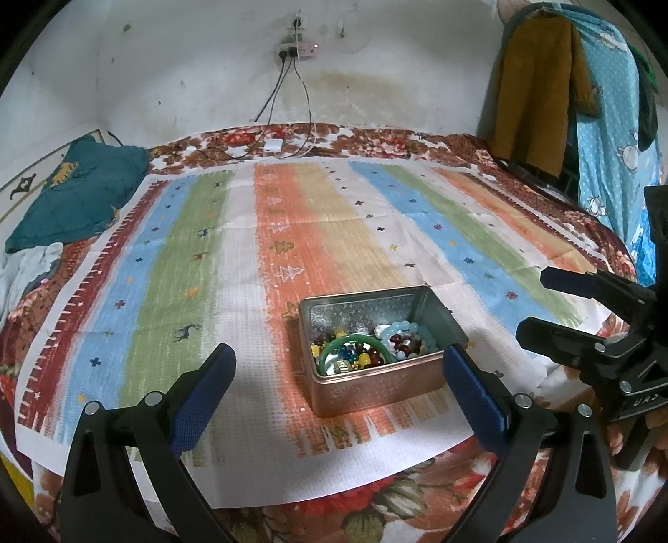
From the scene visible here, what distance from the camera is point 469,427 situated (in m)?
0.20

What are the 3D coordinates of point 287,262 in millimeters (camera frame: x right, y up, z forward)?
(-79, 20, 394)

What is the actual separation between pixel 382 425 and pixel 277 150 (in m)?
0.95

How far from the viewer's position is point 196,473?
14.6cm

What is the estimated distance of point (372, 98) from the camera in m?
1.02

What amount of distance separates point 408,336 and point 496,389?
21.9 centimetres

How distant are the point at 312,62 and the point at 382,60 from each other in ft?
1.11

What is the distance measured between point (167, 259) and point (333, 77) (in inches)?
41.86

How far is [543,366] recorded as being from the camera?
23.7 centimetres

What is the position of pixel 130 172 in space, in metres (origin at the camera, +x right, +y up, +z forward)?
(-0.699, 0.347, 0.600)

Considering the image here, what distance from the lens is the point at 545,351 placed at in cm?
9.4

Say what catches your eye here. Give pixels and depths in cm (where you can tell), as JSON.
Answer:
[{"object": "white charger", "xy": [274, 145], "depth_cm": 91.4}, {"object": "open copper-coloured tin", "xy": [376, 389], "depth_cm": 19.8}, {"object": "teal pillow", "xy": [75, 192]}, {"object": "green bangle", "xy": [355, 338]}, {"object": "striped cloth", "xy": [188, 259], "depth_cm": 37.8}]

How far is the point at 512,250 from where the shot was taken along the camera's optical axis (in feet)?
1.62

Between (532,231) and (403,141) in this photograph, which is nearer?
(532,231)

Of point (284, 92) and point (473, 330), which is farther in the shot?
point (284, 92)

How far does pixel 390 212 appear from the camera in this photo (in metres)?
0.56

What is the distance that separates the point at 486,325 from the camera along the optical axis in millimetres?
310
